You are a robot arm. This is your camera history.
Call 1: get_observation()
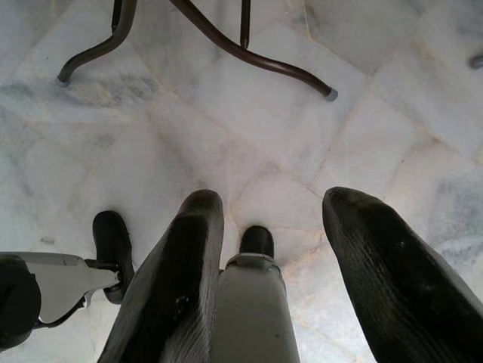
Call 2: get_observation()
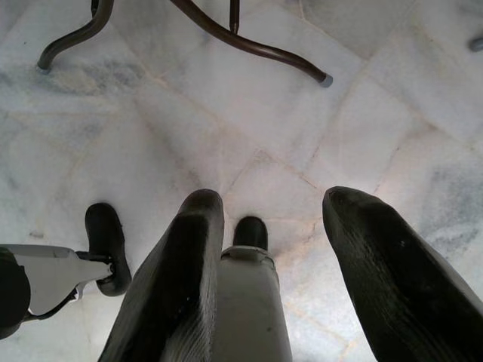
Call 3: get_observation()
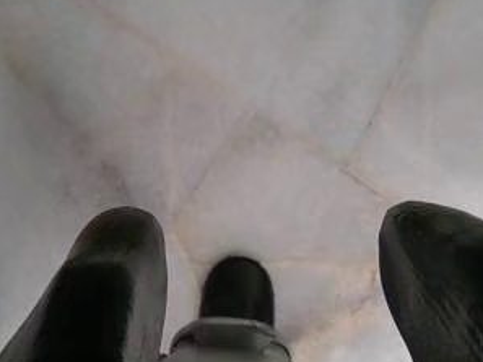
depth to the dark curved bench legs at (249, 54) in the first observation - 56.7 centimeters
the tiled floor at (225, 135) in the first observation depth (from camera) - 69.1 centimeters
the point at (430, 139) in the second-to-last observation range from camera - 65.7 centimeters
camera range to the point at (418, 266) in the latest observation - 8.8 centimeters
